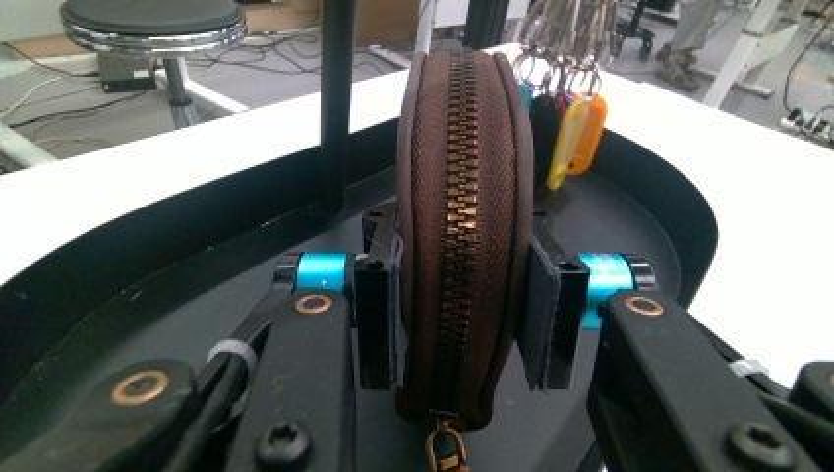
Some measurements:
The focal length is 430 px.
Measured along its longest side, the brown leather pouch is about eighty-nine millimetres.
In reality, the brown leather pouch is twenty-six millimetres wide.
